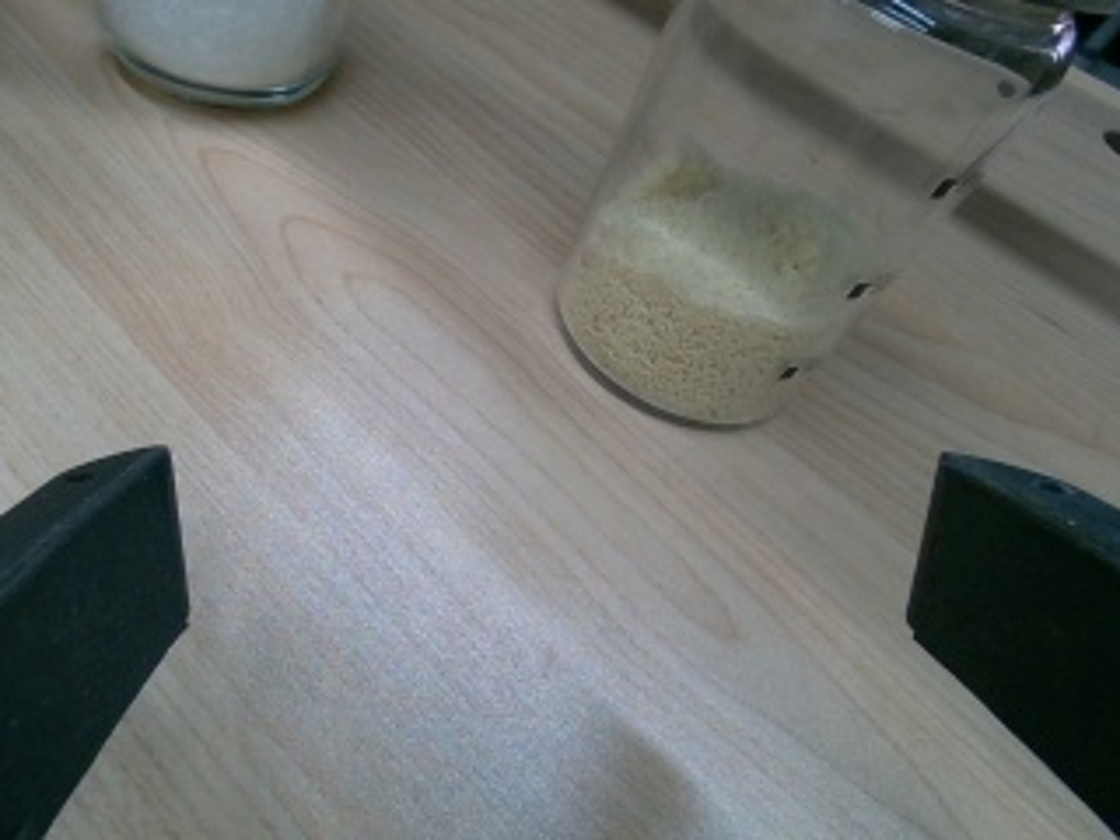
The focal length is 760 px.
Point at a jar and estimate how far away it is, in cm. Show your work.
Location: (218, 50)
Opposite edges: (117, 54), (334, 54)
Apparent size = 334 - 117 = 217 px
Physical size ≈ 5.3 cm
Depth = focal length × physical size / apparent size = 760 × 5.3 / 217 = 18.6 cm
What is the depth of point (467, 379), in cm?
15.2
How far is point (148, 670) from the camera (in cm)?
8.1
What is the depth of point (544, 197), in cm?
20.1
